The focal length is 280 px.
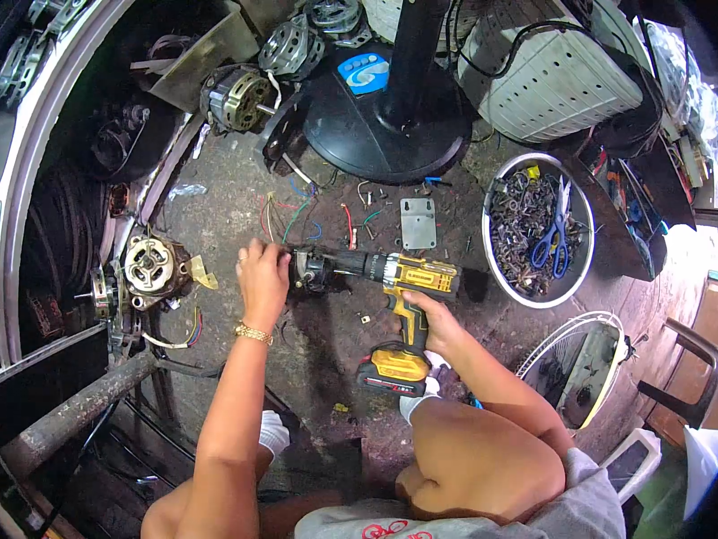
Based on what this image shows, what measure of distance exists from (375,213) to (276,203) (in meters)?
0.198

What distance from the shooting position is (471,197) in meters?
0.513

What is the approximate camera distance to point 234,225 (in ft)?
1.765

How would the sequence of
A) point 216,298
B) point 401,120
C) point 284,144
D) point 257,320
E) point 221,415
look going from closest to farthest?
point 221,415, point 257,320, point 401,120, point 284,144, point 216,298

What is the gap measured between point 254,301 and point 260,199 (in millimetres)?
241

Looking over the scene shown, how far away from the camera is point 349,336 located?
0.557 metres

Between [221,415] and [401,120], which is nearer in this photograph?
[221,415]

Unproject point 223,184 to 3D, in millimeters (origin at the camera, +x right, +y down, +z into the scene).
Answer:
(-286, -182, 522)

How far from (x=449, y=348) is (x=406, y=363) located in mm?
70

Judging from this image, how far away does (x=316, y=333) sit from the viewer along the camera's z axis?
56.7 centimetres

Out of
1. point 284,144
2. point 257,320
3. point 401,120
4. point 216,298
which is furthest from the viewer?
point 216,298

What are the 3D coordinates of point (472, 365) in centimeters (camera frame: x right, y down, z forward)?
(16.7, 13.8, 36.5)

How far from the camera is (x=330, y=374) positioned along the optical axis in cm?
58.1

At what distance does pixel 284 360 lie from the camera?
0.578m

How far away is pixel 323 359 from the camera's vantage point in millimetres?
578

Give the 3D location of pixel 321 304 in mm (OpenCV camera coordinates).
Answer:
(-75, 71, 553)

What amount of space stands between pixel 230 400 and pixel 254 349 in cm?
8.3

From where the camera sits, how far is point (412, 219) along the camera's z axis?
0.518 metres

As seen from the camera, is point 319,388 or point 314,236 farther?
point 319,388

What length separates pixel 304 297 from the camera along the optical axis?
55.3 centimetres

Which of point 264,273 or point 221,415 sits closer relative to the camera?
point 221,415

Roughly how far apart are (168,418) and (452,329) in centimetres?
81.2

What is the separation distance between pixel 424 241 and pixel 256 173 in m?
0.365
